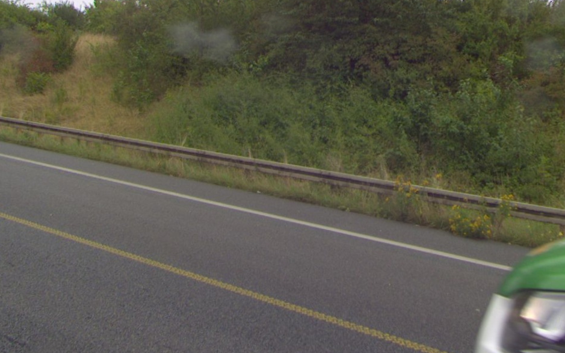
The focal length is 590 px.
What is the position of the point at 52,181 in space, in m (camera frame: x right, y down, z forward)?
(-4.49, 0.08, 11.98)

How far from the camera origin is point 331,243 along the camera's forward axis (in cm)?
884

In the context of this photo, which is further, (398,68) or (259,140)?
(398,68)

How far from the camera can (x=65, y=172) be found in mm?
13837

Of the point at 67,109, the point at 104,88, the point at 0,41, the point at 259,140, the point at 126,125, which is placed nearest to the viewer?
the point at 259,140

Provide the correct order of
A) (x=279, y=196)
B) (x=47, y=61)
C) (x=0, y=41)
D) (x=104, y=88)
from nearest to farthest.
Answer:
(x=279, y=196) < (x=104, y=88) < (x=47, y=61) < (x=0, y=41)

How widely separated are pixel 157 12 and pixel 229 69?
10.0m

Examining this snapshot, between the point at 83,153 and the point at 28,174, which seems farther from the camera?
the point at 83,153

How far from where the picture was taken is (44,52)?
3171 centimetres

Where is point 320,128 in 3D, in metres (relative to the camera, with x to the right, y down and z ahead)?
(1.19, -1.44, 18.36)

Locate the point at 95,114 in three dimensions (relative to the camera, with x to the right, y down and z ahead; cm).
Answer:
(-804, -260, 2610)

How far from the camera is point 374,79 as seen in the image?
20.0 metres

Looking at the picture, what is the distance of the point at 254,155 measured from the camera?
18870 millimetres

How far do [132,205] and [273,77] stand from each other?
13.3m

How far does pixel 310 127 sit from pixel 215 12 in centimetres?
1185

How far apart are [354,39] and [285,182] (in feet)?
28.8

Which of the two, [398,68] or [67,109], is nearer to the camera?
[398,68]

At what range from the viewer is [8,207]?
8.48 metres

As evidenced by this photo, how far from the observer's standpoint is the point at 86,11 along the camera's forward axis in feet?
147

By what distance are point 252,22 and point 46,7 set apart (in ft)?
61.6

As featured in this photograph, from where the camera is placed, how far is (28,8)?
3879 cm

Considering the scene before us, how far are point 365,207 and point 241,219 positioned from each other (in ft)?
13.2

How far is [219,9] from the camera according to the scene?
28786 mm
